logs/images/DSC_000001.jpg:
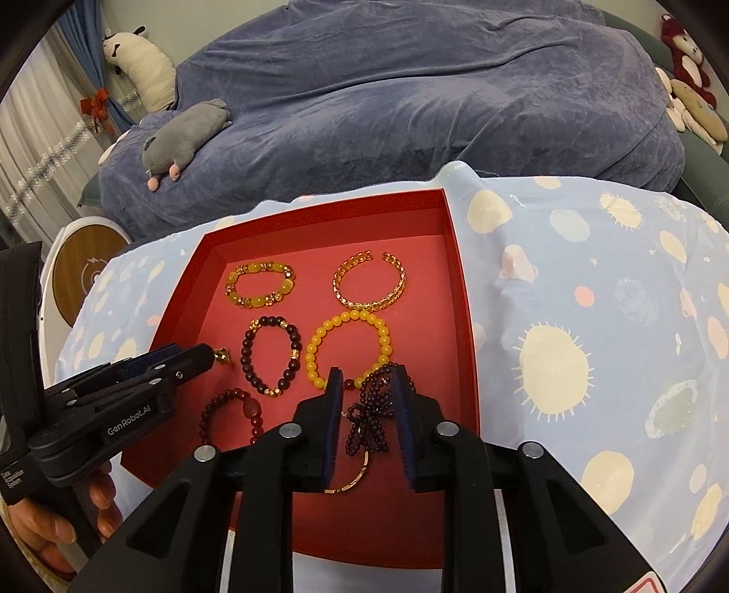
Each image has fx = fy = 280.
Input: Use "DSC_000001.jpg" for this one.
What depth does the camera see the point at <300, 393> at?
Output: about 7.5 inches
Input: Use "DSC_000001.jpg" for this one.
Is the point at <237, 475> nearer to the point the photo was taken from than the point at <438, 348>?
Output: yes
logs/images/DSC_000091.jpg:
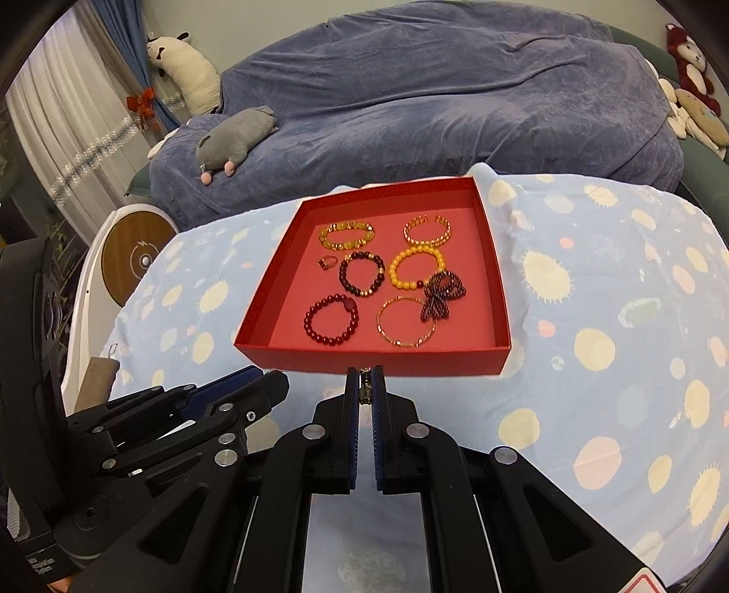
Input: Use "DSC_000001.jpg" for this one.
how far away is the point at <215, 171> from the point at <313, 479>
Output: about 36.7 inches
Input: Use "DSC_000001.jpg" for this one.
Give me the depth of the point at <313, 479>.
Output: about 2.5 inches
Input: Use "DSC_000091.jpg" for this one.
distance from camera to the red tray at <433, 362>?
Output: about 8.2 inches
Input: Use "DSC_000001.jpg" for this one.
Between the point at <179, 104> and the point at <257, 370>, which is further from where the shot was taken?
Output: the point at <179, 104>
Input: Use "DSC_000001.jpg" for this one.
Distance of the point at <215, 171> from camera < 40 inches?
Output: yes
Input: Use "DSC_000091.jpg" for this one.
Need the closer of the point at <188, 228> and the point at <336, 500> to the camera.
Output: the point at <336, 500>
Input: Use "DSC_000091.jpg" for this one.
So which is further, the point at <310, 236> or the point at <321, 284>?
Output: the point at <310, 236>
